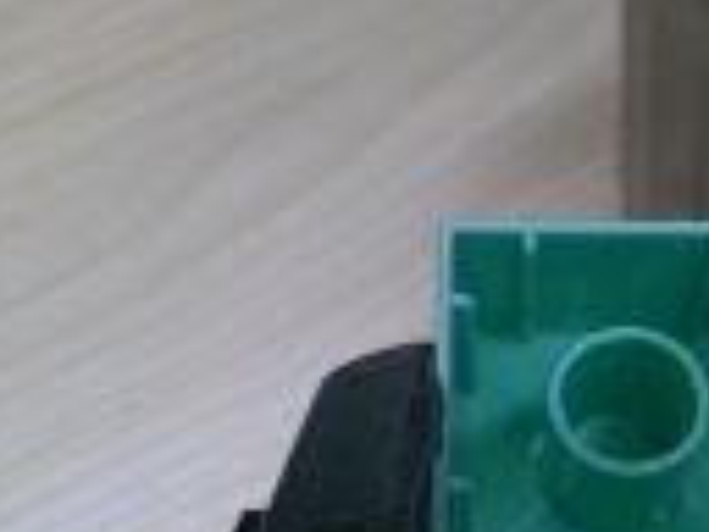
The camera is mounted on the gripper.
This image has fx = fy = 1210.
spatial distance the green brick at column 623, row 423 to the spot at column 612, row 185 (cm) = 17
the green brick at column 623, row 423 camera range (cm) = 11
estimated 3D distance, the spot at column 185, row 24 to the spot at column 2, row 229 (cm) = 7
